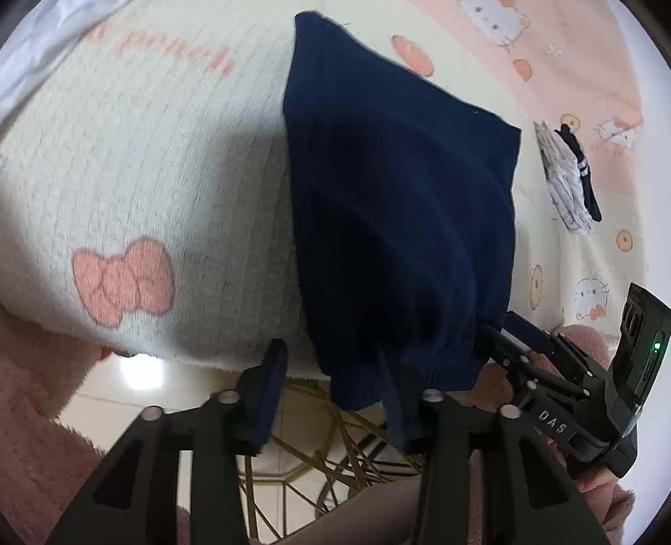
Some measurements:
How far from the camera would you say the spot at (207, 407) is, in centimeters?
6.6 centimeters
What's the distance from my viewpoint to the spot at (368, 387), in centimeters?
14.5 centimeters
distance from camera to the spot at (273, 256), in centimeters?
13.4 centimeters
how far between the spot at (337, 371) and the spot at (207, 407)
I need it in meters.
0.087 meters
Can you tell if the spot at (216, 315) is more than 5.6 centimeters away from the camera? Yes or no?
Yes
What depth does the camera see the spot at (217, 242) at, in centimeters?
12.0 centimeters
